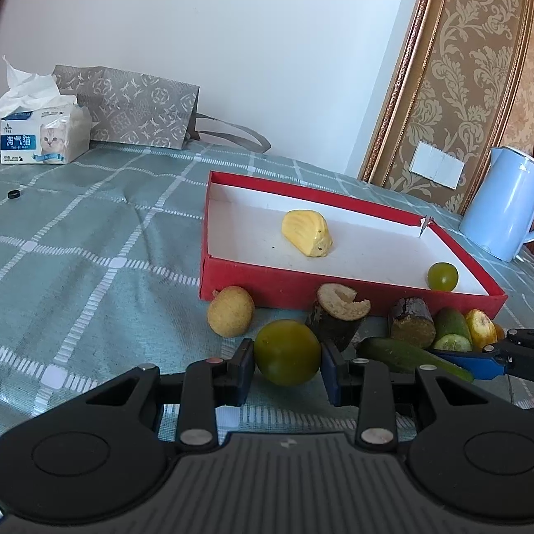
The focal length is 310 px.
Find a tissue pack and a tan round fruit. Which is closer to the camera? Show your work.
Tissue pack: pixel (41, 129), depth ≈ 28.7 cm
Tan round fruit: pixel (231, 310), depth ≈ 17.1 cm
Compare the depths: 17.1 < 28.7
Closer: tan round fruit
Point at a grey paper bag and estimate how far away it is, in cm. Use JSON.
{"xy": [133, 108], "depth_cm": 42.3}
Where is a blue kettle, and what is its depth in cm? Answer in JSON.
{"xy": [509, 203], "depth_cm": 51.5}
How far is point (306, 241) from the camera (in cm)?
28.0
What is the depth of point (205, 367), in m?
0.093
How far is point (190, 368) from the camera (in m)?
0.091
